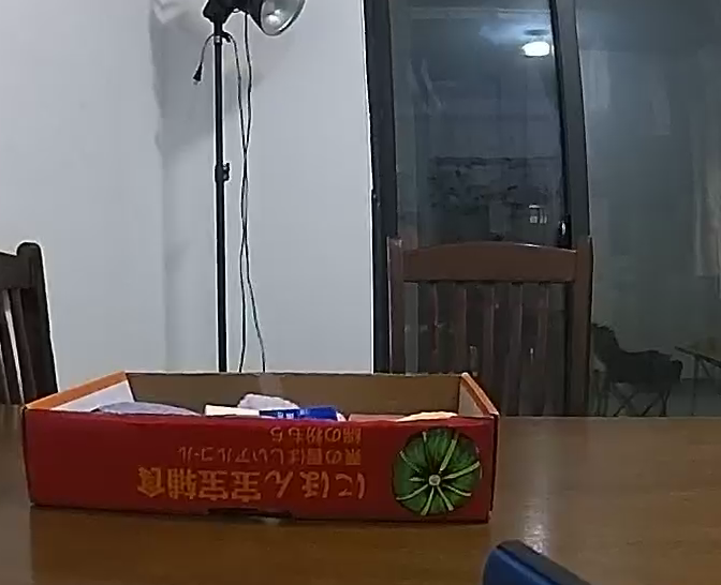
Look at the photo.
<question>How much is the distance from the surface at 127,437 to the surface at 322,279?</question>
<answer>5.5 feet</answer>
<question>Say whether the surface at 127,437 is located less than 3.4 feet from the camera that shot this.</question>
<answer>Yes</answer>
<question>Camera-wise, the surface at 285,464 or the surface at 560,170, which is closer?</question>
<answer>The surface at 285,464</answer>
<question>Which is the closer of the two, the surface at 322,279 or the surface at 73,370?</question>
<answer>The surface at 73,370</answer>
<question>Tell me how far into the scene the surface at 645,73 sits, measured from the camera.</question>
<answer>7.2 feet</answer>
